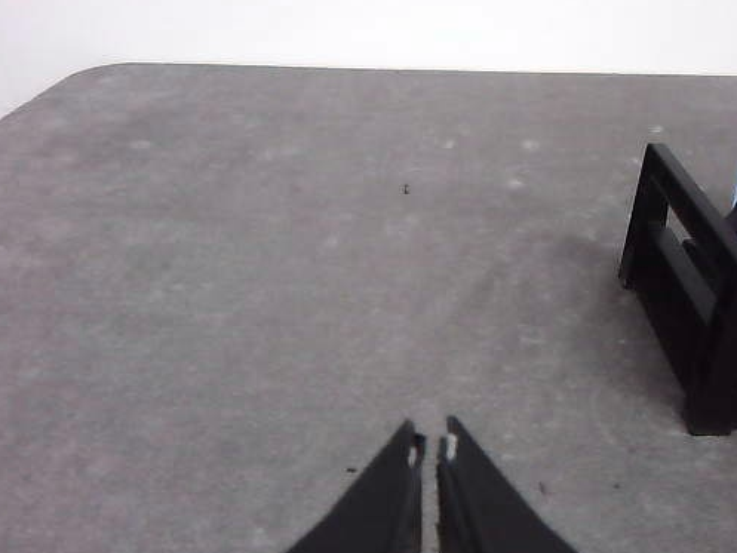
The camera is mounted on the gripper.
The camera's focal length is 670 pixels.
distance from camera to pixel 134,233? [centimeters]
The depth is 42.9 centimeters.
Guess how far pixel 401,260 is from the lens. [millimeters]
391 millimeters, roughly.
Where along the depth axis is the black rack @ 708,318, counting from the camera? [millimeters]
Looks like 266 millimeters.
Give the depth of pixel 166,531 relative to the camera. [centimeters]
Estimated at 24.6 centimeters.
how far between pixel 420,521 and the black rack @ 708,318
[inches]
~8.2 inches
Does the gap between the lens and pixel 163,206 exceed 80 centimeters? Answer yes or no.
no
